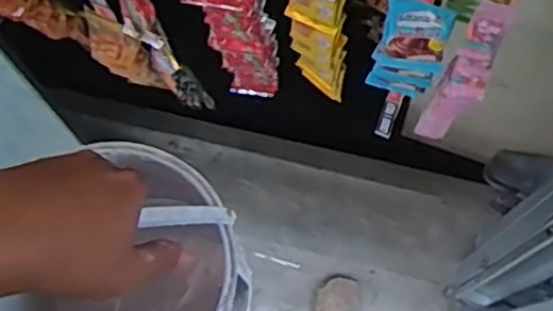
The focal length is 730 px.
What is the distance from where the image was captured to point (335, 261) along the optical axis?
2278 millimetres

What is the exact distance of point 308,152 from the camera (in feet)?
7.864

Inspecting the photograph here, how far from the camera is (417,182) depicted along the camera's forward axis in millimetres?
2364

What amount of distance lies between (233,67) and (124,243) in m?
0.705

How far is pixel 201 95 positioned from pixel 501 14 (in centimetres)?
71.1

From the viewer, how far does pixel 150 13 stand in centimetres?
100.3

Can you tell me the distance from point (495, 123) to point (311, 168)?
0.636m

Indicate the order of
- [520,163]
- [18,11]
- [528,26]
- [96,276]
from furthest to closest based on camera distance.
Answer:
[520,163], [528,26], [18,11], [96,276]

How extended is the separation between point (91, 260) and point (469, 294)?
1.842m

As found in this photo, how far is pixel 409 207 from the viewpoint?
7.732ft

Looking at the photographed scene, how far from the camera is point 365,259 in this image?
2249 millimetres

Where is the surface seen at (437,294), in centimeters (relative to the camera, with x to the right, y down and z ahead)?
(48.2, 41.2, 220.1)

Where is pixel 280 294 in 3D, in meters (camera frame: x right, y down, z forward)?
(0.014, 0.427, 2.312)

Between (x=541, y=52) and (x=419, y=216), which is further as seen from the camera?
(x=419, y=216)

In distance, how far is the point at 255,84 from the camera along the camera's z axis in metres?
1.130

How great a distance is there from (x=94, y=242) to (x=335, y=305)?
6.203 feet

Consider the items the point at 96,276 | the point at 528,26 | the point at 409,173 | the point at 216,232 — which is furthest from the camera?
the point at 409,173

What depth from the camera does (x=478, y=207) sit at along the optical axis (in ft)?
7.465

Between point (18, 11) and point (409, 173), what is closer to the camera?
point (18, 11)

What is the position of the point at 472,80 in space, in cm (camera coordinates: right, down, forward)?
(22.1, -8.4, 80.9)

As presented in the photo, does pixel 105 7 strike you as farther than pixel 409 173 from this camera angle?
No

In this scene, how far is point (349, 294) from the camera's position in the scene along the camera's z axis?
2.177m

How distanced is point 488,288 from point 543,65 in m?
0.619
